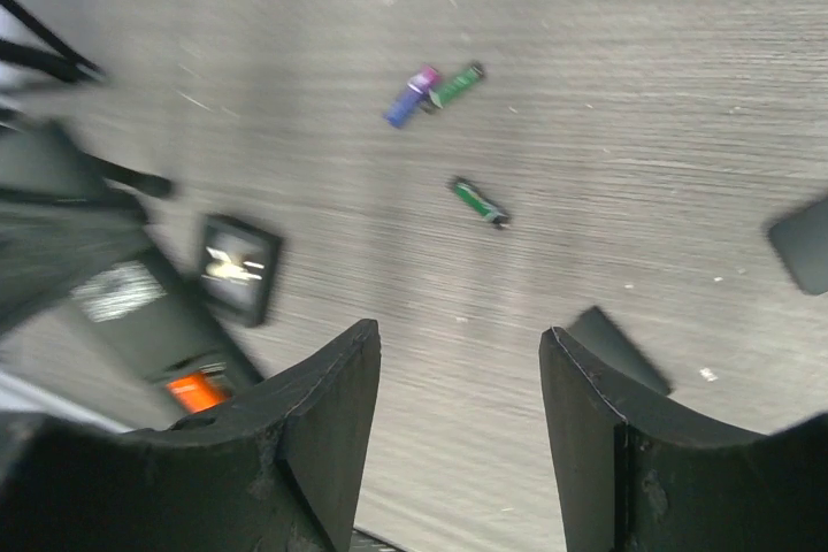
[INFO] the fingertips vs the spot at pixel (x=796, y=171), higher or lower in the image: Lower
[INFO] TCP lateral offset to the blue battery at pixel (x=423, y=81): Left by 2.5 cm
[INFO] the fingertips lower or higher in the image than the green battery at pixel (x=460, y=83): Lower
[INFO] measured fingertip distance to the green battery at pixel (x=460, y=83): 19.9 cm
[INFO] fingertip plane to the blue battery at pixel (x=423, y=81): 20.4 cm
